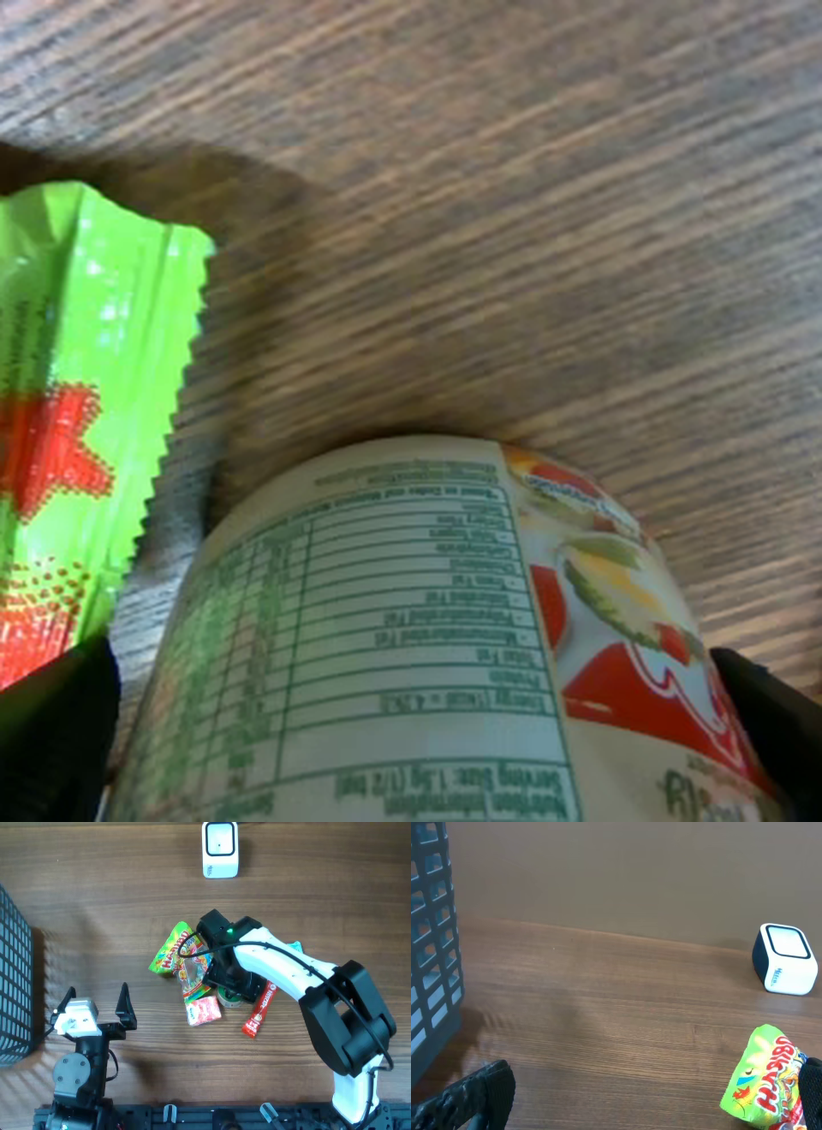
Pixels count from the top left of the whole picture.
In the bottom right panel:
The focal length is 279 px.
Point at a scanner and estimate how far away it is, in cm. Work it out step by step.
Location: (786, 958)
Endpoints: (753, 955), (817, 964)
Size in pixels = sqrt((817 - 753)**2 + (964 - 955)**2) = 65 px
Real size ~ 11.4 cm
Distance from the camera = focal length * real size / size in pixels = 279 * 11.4 / 65 = 48.9 cm
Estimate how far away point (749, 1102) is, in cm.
24.0
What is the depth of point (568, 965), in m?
0.484
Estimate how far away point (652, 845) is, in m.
0.531
